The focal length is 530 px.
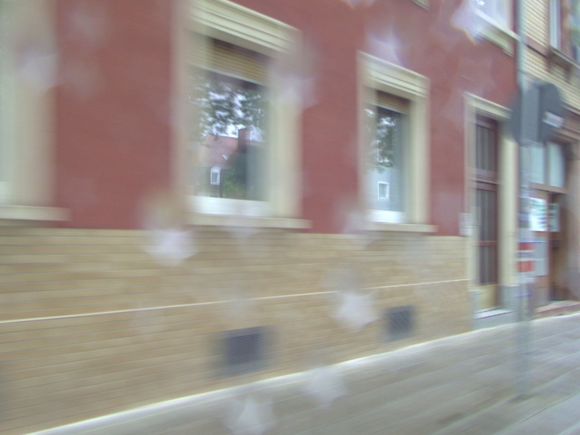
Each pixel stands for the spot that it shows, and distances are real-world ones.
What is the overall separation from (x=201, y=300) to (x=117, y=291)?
33.4 inches

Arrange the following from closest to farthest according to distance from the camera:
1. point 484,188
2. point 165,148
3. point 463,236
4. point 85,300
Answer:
point 85,300 → point 165,148 → point 463,236 → point 484,188

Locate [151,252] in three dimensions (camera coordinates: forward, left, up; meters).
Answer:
(4.33, 1.16, -0.28)

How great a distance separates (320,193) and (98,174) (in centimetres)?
266

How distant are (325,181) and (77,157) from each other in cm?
291

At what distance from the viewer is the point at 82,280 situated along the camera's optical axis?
3.87 m

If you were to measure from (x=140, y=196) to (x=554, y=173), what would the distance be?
384 inches

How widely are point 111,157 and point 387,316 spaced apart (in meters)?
3.99

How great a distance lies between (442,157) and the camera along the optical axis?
7832 millimetres

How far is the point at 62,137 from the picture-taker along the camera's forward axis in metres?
3.77

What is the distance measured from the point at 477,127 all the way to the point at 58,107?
7269 millimetres

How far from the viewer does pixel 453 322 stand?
25.8ft

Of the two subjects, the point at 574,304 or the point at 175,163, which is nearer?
the point at 175,163

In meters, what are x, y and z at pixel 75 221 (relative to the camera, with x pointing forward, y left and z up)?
(3.87, 1.62, -0.03)

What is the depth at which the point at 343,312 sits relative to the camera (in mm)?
6077

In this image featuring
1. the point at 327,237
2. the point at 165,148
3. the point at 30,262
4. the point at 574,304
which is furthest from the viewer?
the point at 574,304

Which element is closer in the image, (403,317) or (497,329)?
(403,317)

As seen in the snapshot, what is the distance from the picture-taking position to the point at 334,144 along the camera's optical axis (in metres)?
6.13

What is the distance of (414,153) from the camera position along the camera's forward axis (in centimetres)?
745

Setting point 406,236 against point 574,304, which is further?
point 574,304

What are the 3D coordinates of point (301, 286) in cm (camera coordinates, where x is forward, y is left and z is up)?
(568, -11, -70)

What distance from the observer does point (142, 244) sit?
14.1ft

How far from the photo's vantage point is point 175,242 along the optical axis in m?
4.51
